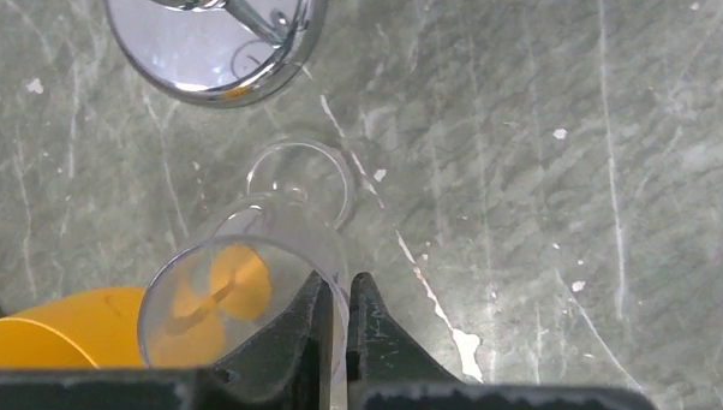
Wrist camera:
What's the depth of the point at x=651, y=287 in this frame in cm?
about 31.1 centimeters
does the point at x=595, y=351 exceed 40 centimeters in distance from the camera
nope
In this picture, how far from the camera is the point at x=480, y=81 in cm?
about 31.3 centimeters
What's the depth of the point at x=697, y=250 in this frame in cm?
about 30.2 centimeters
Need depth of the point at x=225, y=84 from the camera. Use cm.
about 33.0 centimeters
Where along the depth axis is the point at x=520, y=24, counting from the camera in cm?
about 30.4 centimeters
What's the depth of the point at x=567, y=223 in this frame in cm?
about 31.5 centimeters
